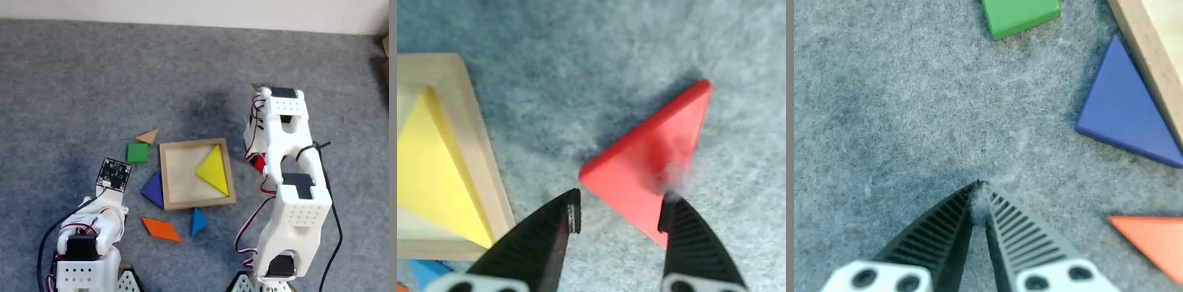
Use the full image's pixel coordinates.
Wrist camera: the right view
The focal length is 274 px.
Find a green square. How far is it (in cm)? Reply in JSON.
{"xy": [1019, 16], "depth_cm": 13.2}
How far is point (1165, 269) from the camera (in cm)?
11.0
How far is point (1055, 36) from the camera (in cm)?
13.5
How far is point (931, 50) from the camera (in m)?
0.147
